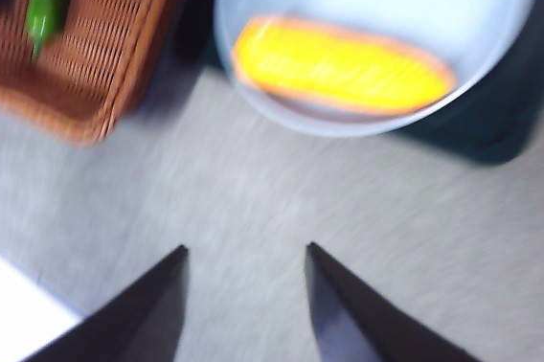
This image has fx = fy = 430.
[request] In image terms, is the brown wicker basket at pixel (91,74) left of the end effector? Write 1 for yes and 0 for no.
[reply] 1
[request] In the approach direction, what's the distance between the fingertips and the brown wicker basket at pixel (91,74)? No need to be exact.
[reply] Approximately 0.28 meters
